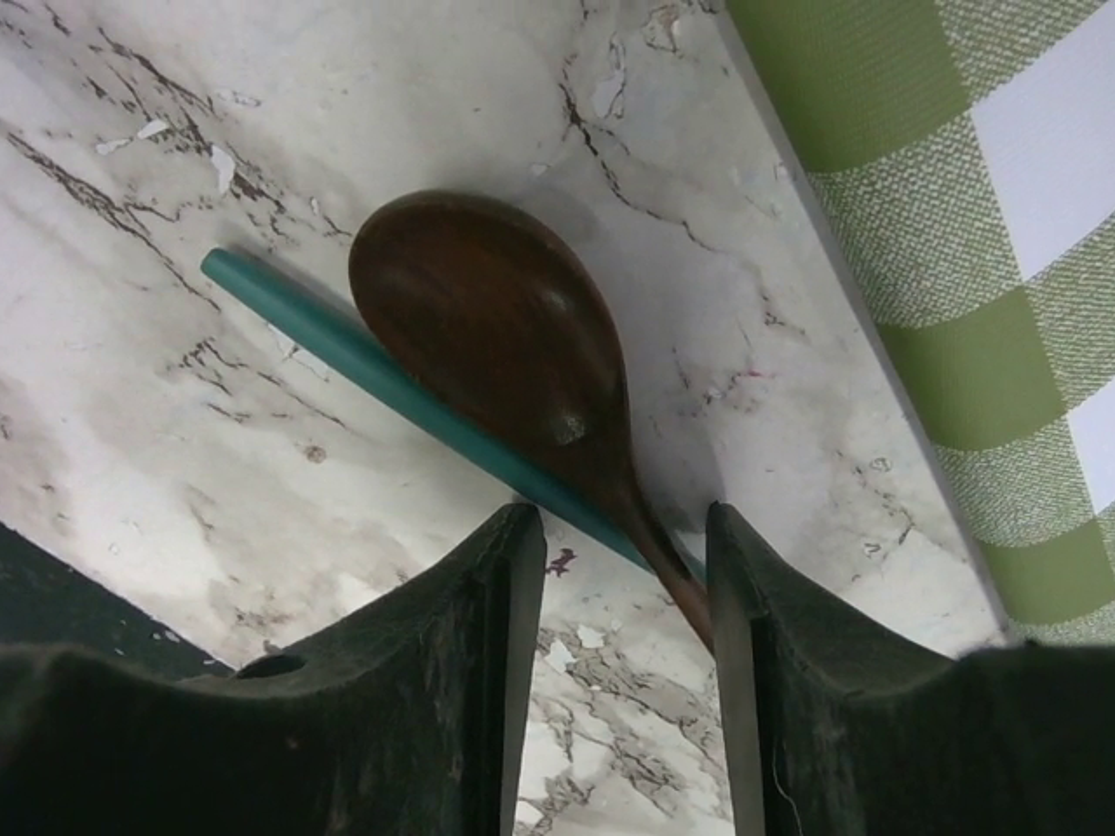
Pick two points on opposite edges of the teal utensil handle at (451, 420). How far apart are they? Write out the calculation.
Real size: about 8.9 cm
Opposite edges: (211, 251), (635, 549)
Apparent size = sqrt((635 - 211)^2 + (549 - 251)^2) = 518 px
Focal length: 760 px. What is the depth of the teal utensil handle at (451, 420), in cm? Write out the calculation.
Distance = focal length * real size / apparent size = 760 * 8.9 / 518 = 13.1 cm
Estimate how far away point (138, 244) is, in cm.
11.6
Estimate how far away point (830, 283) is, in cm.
12.0
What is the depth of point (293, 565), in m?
0.161
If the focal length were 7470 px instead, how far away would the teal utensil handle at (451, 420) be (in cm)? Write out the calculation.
Distance = focal length * real size / apparent size = 7470 * 8.9 / 518 = 128.3 cm
